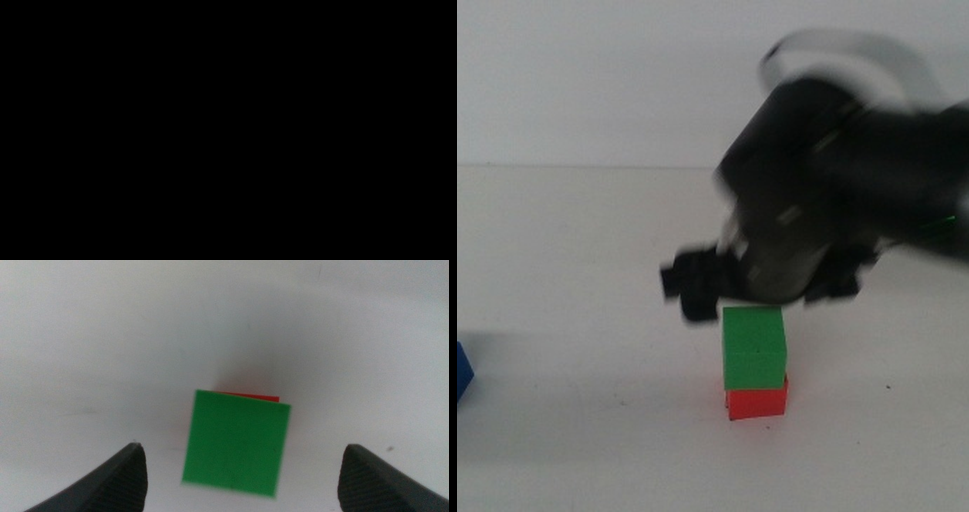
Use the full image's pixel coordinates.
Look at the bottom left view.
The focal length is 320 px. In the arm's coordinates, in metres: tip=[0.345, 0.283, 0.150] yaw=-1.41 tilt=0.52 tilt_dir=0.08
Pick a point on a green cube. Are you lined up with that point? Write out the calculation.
Green cube: pixel (236, 443)
Going straight down, the gripper lands at: (232, 465)
Offset right in the picture ≈ 0.002 m
Offset up in the picture ≈ 0.011 m
Picture right, in the arm's axes = (cos(yaw), sin(yaw)) = (cos(-1.41), sin(-1.41)) = (0.160, -0.987)
Picture up, in the arm's axes = (-sin(yaw), cos(yaw)) = (0.987, 0.160)
Move = offset right * picture right + offset up * picture up = 0.002 * (0.160, -0.987) + 0.011 * (0.987, 0.160) = (0.011, 0.000) m
Goal = tip + move = (0.345, 0.283) + (0.011, 0.000) = (0.356, 0.283) m
Distance to move = sqrt(0.011^2 + 0.000^2) = 0.011 m
Lined up (within 0.02 m)? 0.011 < 0.02, so yes
